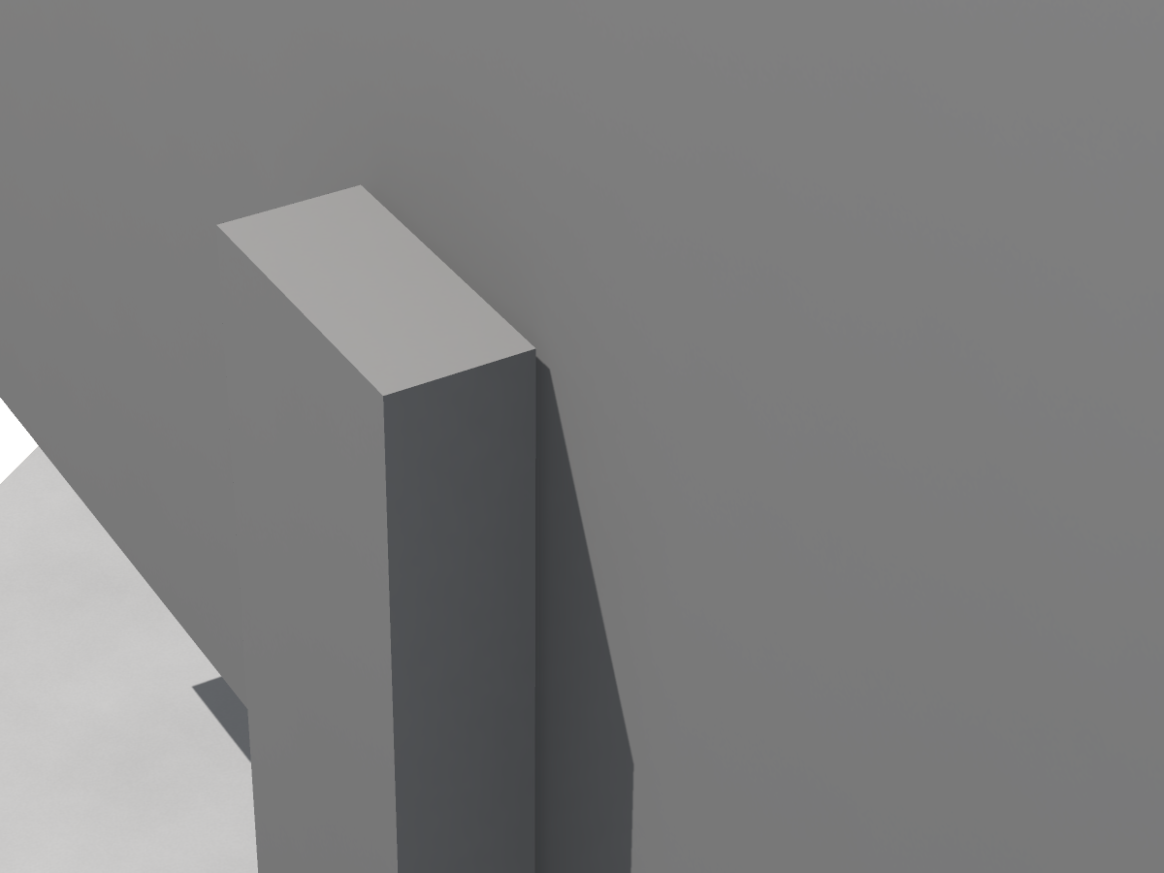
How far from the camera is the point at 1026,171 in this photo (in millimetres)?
339

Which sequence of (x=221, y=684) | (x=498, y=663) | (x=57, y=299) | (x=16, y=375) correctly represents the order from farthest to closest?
(x=221, y=684) → (x=16, y=375) → (x=57, y=299) → (x=498, y=663)

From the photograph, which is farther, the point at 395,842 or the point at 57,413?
the point at 57,413

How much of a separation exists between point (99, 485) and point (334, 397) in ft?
0.709

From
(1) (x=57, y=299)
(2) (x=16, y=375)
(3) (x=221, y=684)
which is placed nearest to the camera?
(1) (x=57, y=299)

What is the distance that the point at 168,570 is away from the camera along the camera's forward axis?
64.3cm

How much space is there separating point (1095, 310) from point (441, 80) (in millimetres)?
152

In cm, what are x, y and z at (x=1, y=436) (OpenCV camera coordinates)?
(-43.1, 0.0, 233.2)

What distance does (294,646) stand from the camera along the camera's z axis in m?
0.508

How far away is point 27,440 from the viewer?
232.8cm

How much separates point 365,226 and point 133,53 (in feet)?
0.353

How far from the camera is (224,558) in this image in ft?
1.999

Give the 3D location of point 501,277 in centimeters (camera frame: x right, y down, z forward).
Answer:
(-1.2, -2.3, 46.3)

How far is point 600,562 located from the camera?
461mm

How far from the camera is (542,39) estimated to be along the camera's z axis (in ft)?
1.410

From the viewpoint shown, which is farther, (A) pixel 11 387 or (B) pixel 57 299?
(A) pixel 11 387

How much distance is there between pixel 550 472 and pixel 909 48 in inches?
5.19

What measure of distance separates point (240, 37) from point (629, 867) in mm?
154

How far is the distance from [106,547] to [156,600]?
0.098 ft

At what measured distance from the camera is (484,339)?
0.458 meters

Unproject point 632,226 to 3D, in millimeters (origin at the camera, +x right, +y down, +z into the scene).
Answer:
(7, -28, 422)

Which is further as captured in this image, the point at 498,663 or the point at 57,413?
the point at 57,413

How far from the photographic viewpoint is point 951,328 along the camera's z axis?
361 millimetres
